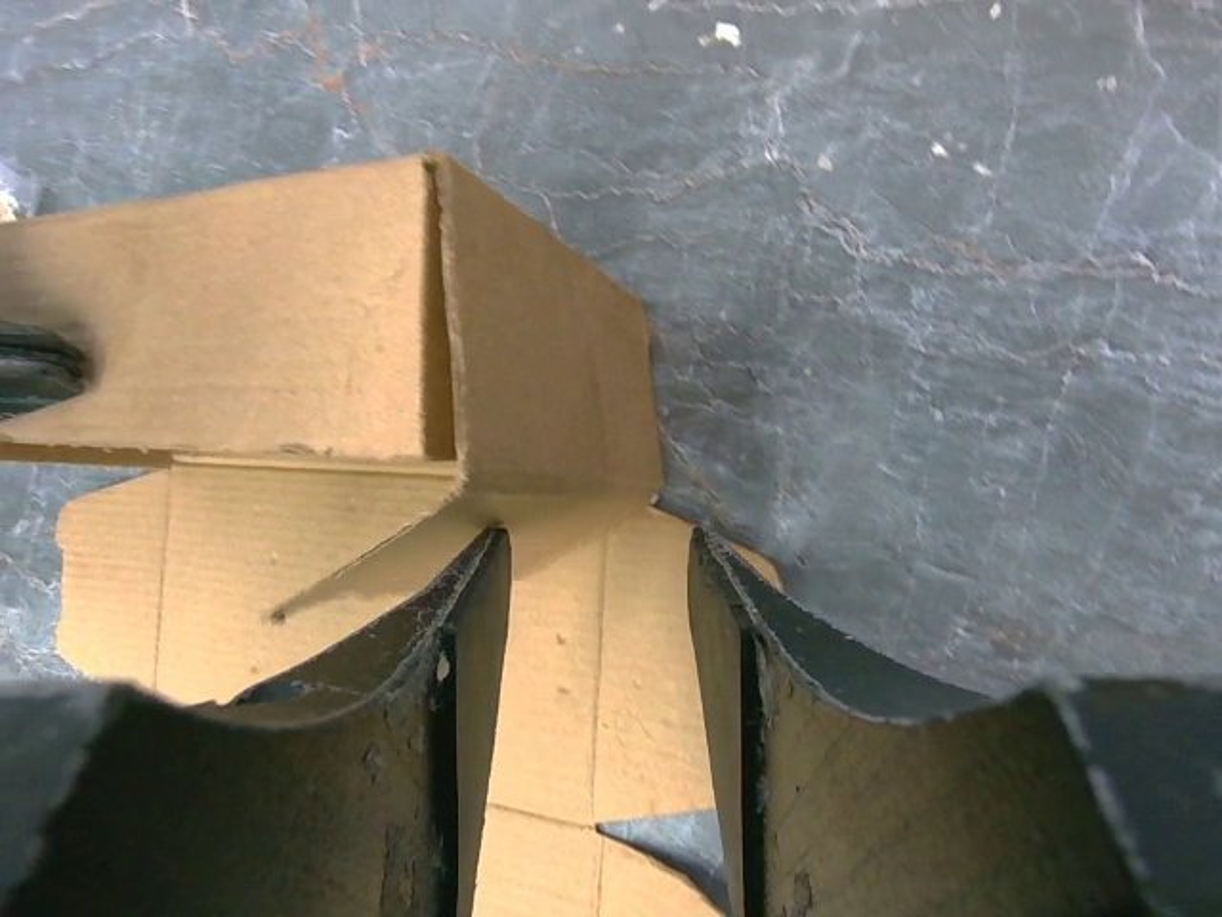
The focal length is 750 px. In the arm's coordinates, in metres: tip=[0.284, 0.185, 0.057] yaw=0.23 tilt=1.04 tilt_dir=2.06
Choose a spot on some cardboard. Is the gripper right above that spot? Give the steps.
Cardboard: pixel (363, 367)
Going straight down, the gripper lands at: (666, 547)
Error right in the image ≈ -0.024 m
Error up in the image ≈ 0.030 m
Image right, in the arm's axes = (cos(yaw), sin(yaw)) = (cos(0.23), sin(0.23)) = (0.974, 0.228)
Image up, in the arm's axes = (-sin(yaw), cos(yaw)) = (-0.228, 0.974)
Move = error right × image right + error up × image up = -0.024 × (0.974, 0.228) + 0.030 × (-0.228, 0.974) = (-0.030, 0.024) m
New position = tip + move = (0.284, 0.185) + (-0.030, 0.024) = (0.254, 0.209) m
Length of the move = √((-0.030)² + 0.024²) = 0.038 m
Lined up (within 0.02 m)? 0.038 ≥ 0.02, so no
